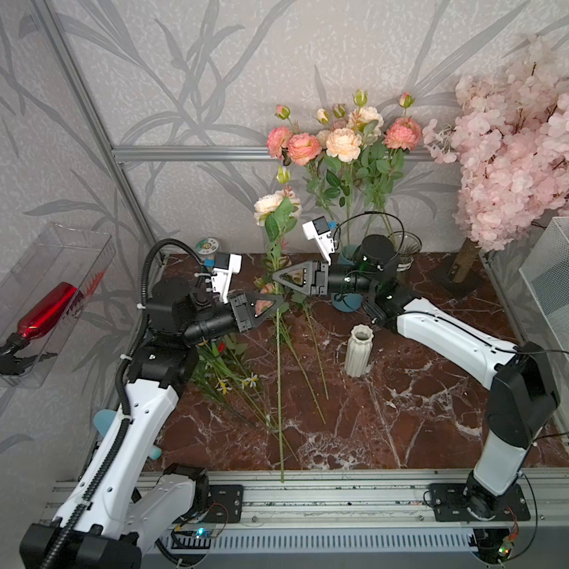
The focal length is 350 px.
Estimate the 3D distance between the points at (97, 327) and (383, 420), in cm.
78.5
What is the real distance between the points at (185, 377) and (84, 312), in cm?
32.6
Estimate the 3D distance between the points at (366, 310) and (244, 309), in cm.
21.8
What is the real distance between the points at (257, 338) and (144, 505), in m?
0.529
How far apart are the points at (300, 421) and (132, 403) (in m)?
0.486
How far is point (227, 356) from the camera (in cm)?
95.6
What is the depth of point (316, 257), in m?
1.239
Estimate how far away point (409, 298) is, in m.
0.613
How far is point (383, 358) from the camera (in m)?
0.981
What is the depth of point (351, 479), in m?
0.799
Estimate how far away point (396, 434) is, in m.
0.850
